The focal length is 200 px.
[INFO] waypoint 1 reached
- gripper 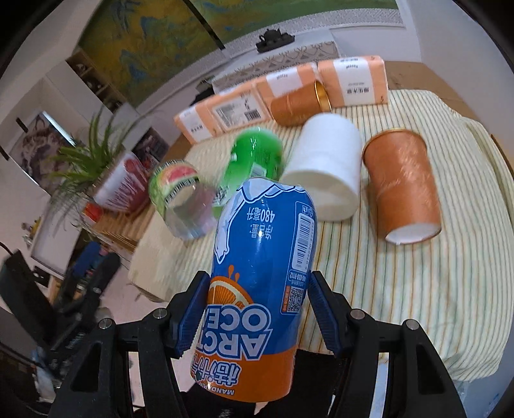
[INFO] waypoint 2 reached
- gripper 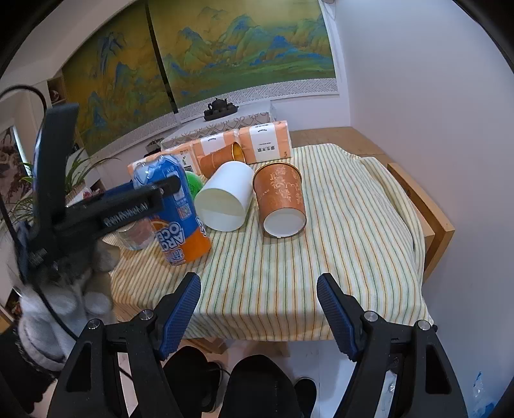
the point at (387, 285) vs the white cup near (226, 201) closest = The point at (387, 285).
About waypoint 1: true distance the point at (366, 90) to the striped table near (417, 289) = 298 mm.
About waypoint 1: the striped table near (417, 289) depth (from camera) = 123 mm.
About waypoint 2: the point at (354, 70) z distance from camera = 1063 mm.
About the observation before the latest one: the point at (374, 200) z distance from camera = 184 mm.
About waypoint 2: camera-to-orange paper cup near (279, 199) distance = 229 mm.
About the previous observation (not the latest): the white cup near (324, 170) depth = 141 mm.
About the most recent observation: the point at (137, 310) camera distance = 220 mm.
